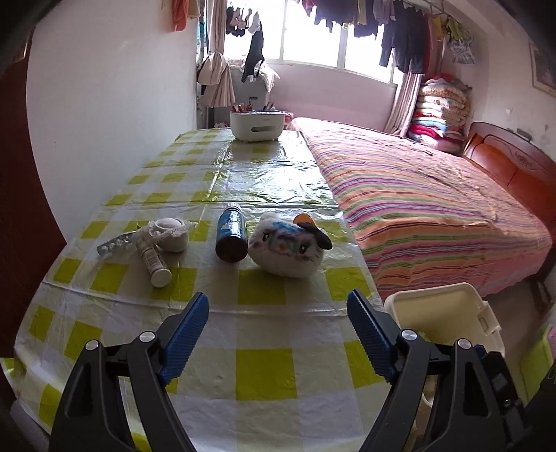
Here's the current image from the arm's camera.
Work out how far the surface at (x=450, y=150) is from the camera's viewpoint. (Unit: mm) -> 1754 millimetres
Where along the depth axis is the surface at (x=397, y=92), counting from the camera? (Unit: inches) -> 81.5 inches
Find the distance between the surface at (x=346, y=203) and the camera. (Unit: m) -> 0.489 metres
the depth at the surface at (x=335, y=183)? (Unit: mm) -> 576 millimetres
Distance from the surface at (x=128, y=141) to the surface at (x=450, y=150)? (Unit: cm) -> 294.9 centimetres
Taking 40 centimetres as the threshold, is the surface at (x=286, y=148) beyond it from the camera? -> yes
